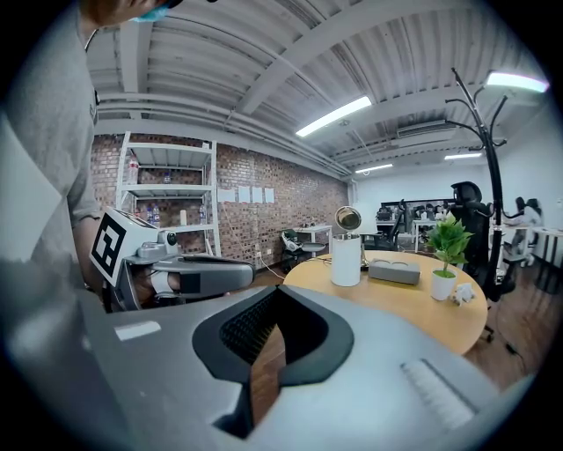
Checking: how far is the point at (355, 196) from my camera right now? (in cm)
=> Somewhere near 497.7cm.
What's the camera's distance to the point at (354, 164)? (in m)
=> It's about 4.790m away.
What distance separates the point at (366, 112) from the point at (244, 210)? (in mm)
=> ~2946mm
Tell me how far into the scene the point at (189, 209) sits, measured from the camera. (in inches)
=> The camera is 67.4in from the point at (189, 209).
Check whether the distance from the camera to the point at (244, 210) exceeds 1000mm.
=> Yes
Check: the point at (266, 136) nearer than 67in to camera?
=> No
